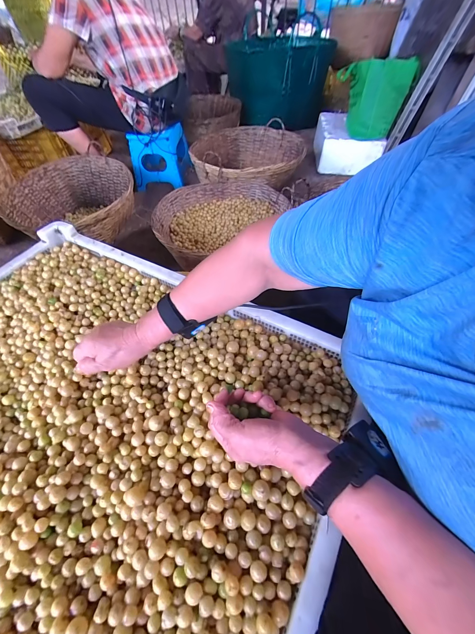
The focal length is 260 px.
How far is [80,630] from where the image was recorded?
272mm

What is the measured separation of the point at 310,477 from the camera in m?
0.25

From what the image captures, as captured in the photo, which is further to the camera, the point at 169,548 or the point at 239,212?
the point at 239,212

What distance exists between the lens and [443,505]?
0.21 meters

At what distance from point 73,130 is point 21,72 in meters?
0.77

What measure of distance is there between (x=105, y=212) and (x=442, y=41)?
1551 millimetres

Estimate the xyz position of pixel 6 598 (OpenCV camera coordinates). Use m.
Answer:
(-0.253, 0.307, 0.288)

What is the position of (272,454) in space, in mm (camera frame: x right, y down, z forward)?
(36, 141, 270)

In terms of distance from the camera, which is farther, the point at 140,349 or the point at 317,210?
the point at 140,349

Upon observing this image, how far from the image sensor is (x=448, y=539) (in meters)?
0.20

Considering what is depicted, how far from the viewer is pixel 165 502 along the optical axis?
1.075ft

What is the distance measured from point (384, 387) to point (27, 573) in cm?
44.7

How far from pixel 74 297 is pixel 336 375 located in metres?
0.52

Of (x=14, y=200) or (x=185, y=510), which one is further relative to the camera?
(x=14, y=200)

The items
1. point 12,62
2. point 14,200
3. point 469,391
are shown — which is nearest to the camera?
point 469,391

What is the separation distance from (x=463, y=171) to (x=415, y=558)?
0.27 m

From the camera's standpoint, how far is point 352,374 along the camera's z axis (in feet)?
0.99

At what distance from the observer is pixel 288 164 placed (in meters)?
1.07

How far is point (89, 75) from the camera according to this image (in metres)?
1.38

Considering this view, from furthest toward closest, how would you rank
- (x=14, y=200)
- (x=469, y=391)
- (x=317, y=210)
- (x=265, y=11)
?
(x=265, y=11), (x=14, y=200), (x=317, y=210), (x=469, y=391)

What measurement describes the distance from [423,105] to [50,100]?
164.8cm

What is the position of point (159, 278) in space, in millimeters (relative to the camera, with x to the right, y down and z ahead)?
(-166, -82, 560)

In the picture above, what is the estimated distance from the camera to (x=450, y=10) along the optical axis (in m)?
1.10
